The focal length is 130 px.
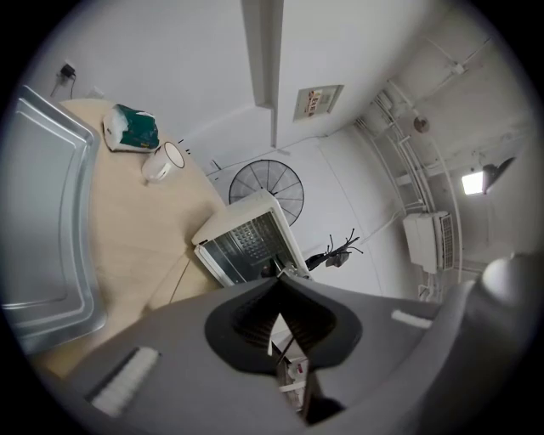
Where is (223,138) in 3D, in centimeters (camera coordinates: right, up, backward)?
(-50.3, 79.7, -112.2)

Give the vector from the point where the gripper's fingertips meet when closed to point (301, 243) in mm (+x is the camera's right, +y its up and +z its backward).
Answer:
(348, -290, -1533)

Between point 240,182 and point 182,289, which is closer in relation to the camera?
point 182,289

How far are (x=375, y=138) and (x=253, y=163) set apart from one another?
1983 mm

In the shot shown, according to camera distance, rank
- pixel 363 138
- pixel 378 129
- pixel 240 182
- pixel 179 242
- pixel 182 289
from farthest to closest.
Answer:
pixel 363 138 > pixel 378 129 > pixel 240 182 > pixel 179 242 > pixel 182 289

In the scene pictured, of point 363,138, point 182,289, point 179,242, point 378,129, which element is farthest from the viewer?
point 363,138

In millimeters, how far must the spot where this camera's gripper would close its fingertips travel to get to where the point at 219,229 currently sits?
248

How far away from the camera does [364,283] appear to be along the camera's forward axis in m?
1.65

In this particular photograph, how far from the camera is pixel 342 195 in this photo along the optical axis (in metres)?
1.68

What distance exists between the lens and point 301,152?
167.7 centimetres

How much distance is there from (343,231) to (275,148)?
1.48 metres

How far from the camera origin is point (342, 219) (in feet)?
5.48

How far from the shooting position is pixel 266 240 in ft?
2.03

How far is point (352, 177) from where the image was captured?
169.3cm

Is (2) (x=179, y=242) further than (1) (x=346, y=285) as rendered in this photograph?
No

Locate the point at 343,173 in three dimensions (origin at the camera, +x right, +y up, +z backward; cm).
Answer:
(101.8, 63.9, -169.3)

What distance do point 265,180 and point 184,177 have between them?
2.869ft

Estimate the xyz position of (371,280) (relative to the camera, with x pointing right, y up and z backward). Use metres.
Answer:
(1.576, -1.028, -1.654)

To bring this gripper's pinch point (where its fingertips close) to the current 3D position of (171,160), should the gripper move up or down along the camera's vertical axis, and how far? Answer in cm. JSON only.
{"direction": "up", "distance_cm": 18.2}

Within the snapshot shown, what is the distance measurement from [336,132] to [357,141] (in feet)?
1.27

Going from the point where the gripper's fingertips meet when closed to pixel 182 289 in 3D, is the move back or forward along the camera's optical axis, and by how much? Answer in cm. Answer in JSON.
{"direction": "forward", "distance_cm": 10.6}

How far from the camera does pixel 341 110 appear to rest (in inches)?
49.66

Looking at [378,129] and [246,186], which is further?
[378,129]

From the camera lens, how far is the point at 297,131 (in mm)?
1402

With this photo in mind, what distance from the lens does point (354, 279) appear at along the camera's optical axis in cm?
164.9

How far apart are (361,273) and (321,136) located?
219.5cm

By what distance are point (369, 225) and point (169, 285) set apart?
7.245ft
